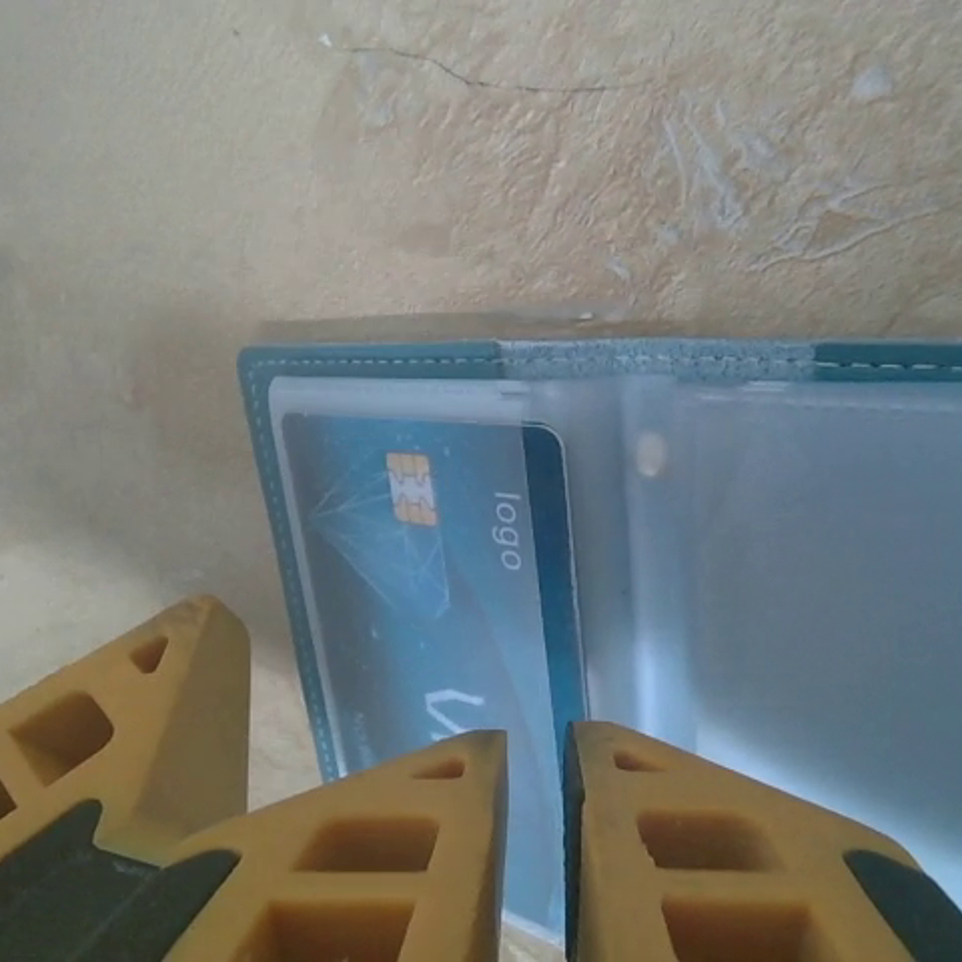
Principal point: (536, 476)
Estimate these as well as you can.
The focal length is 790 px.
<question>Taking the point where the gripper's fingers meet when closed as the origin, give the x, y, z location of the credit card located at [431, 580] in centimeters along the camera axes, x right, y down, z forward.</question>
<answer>(-1.7, -1.8, 2.9)</answer>
